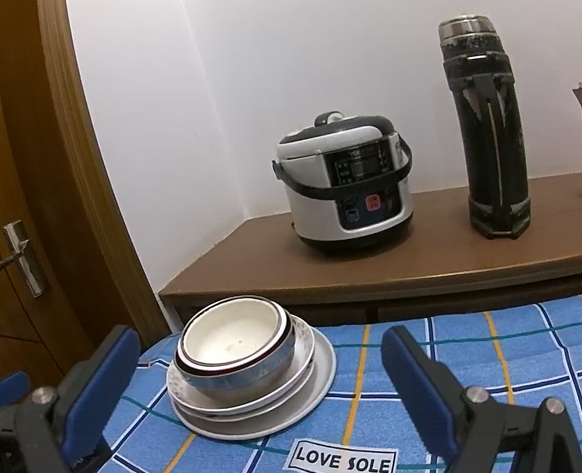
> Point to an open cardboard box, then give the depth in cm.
No open cardboard box in view, so I can't say.
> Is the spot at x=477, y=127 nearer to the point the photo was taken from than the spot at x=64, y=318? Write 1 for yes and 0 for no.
1
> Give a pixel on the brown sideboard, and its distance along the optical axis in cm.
x=448, y=260, 40.1 cm
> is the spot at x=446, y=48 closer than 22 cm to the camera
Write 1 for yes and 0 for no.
0
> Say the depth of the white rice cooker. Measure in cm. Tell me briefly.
Maybe 44.1 cm.
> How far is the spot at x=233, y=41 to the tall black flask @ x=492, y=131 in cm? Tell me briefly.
Somewhere around 65.7 cm.
